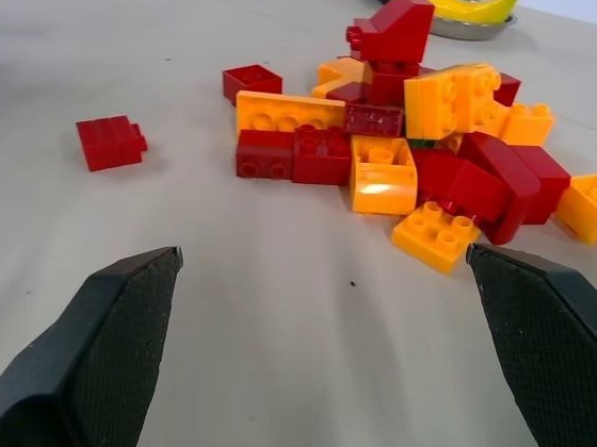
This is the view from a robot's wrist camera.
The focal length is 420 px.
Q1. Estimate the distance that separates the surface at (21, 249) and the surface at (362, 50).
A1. 18 cm.

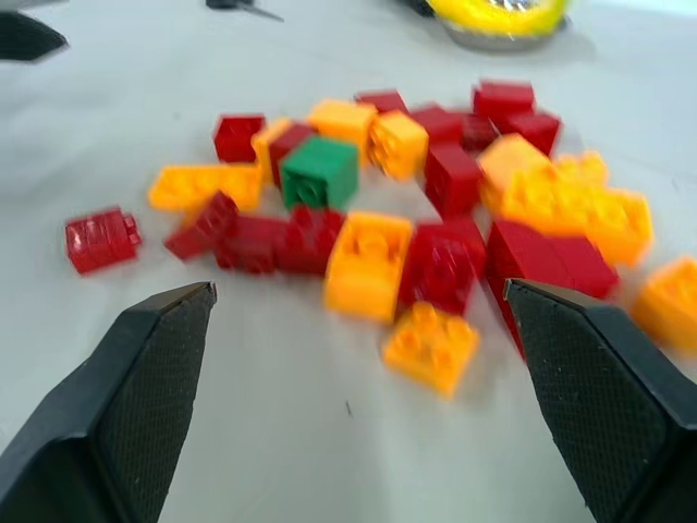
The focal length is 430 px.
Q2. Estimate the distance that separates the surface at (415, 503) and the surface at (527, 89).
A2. 27 cm.

